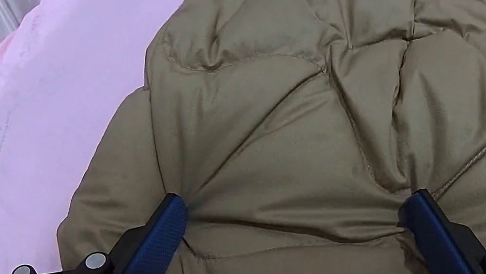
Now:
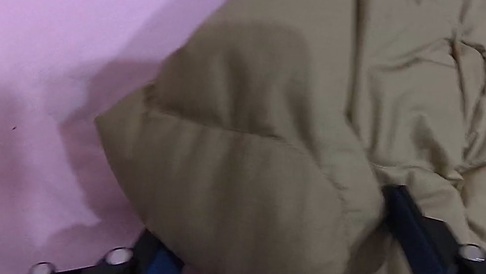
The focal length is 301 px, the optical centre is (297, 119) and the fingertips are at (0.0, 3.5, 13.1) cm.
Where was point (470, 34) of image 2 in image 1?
[371, 26]
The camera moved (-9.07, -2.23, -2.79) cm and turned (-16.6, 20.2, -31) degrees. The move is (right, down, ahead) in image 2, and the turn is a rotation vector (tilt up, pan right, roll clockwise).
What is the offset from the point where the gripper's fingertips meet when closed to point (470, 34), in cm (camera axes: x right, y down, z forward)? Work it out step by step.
Same point in image 1: (371, 26)
Lens distortion: too large to triangulate
Depth ≈ 15.5 cm
Right of the camera ≈ 10.5 cm
Down from the camera ≈ -5.2 cm
Offset = (right, down, depth) - fingertips = (10.5, -5.2, 15.5) - (0.0, 3.5, 13.1) = (10.5, -8.7, 2.4) cm
Between the fingers? no
